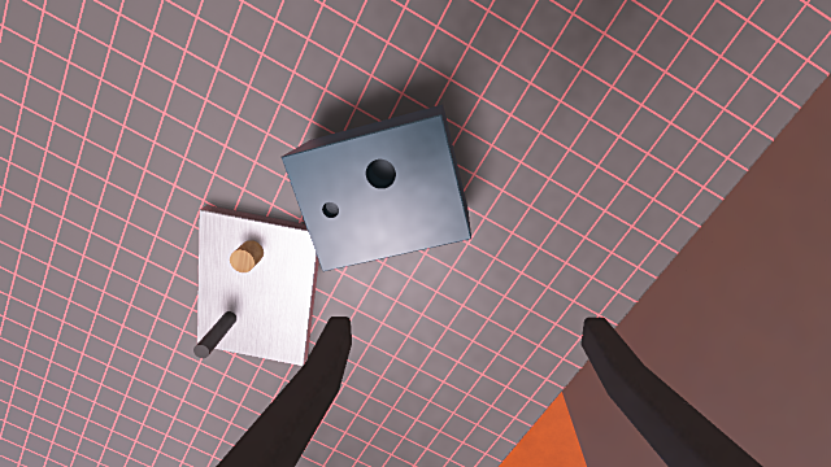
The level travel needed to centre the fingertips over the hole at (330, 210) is 5.6 cm.
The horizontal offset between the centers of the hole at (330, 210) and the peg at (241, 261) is 6.4 cm.
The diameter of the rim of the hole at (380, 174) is 1.3 cm.
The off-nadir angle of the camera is 21 degrees.
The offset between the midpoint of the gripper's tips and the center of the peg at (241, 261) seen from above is 11.2 cm.
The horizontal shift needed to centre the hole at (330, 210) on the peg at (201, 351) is 10.4 cm.
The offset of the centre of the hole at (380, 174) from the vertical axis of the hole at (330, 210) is 2.7 cm.
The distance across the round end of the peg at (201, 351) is 0.8 cm.
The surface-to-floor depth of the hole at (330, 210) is 0.6 cm.
